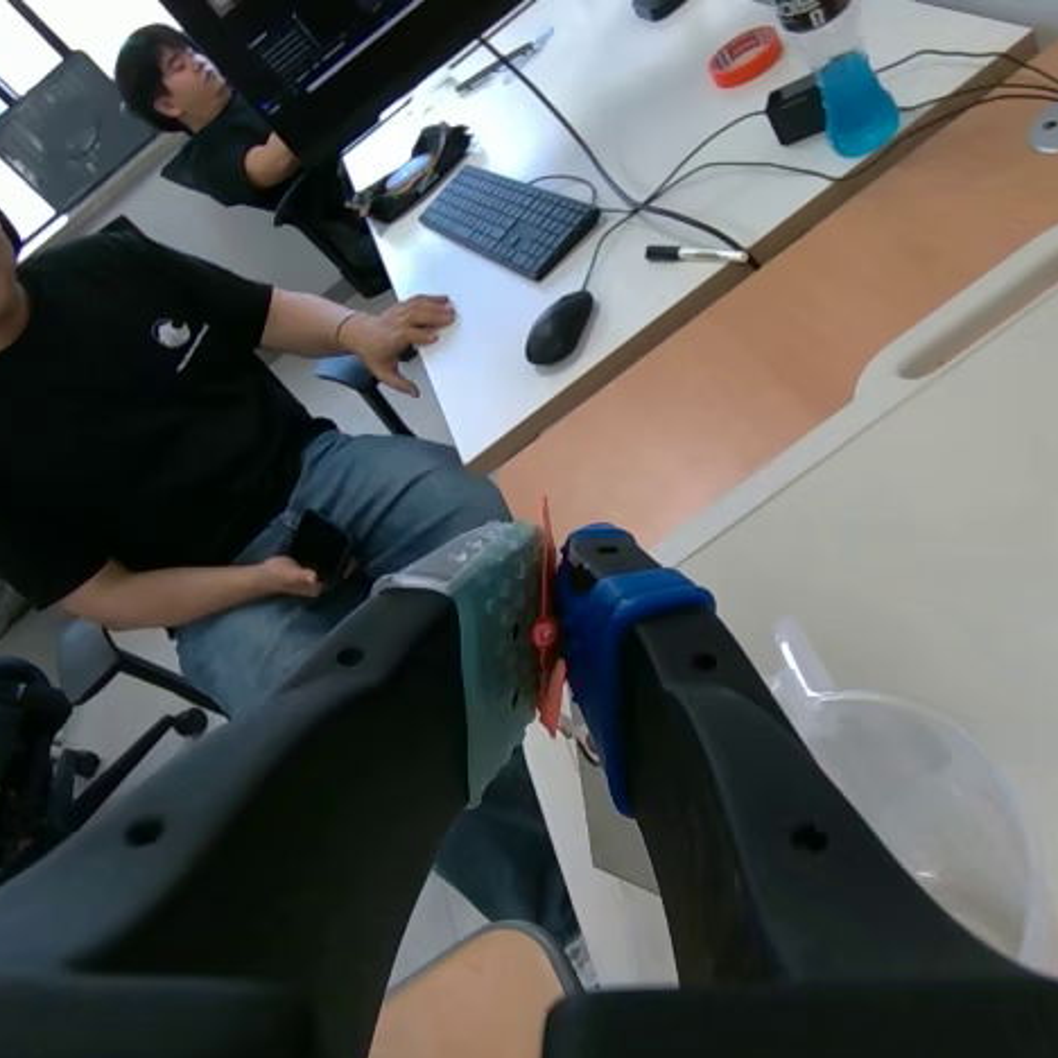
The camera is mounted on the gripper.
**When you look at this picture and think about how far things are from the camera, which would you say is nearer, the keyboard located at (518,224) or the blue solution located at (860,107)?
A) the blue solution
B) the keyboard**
A

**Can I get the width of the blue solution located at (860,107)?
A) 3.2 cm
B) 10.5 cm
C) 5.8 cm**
C

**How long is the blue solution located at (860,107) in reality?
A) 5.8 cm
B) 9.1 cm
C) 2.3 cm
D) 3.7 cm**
B

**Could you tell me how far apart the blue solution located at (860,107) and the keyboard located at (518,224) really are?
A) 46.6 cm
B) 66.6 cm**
A

